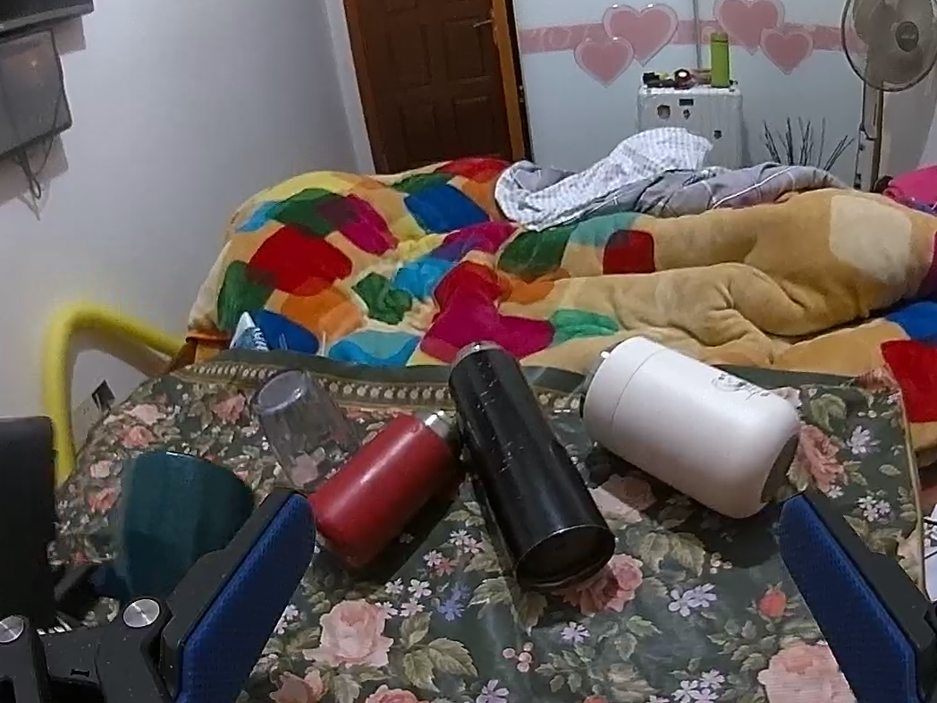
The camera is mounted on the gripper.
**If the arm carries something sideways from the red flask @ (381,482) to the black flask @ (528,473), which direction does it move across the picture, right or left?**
right

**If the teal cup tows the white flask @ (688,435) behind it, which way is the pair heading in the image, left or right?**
left

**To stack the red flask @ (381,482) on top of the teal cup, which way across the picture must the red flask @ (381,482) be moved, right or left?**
left

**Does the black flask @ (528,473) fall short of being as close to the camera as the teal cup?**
yes

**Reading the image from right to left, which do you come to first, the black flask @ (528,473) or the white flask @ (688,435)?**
the white flask

